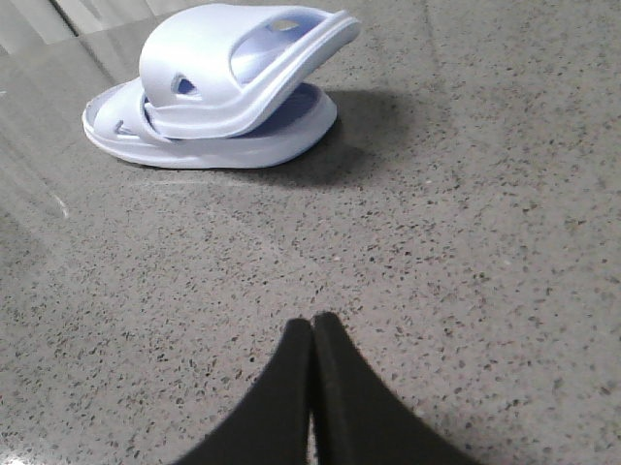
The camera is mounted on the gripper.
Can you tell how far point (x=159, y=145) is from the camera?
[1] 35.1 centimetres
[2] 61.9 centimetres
[1]

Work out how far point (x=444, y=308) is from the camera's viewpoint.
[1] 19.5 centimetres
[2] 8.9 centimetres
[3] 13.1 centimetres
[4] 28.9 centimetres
[1]

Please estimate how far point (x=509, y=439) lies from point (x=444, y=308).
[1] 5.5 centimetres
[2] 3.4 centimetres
[1]

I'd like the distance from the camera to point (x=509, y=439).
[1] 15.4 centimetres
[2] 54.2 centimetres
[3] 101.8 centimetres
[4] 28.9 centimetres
[1]

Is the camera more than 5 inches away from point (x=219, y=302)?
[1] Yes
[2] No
[1]

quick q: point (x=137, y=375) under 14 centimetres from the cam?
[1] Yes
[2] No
[2]

